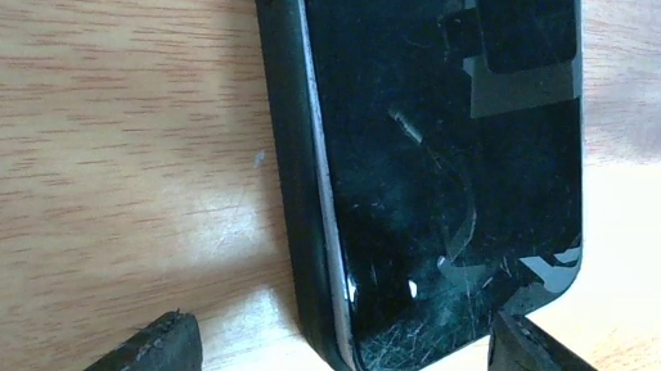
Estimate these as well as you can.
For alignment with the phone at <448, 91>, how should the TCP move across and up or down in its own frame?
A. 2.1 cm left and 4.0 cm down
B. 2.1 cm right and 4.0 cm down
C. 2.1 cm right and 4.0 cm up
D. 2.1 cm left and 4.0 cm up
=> C
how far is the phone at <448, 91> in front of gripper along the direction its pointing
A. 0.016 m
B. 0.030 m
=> B
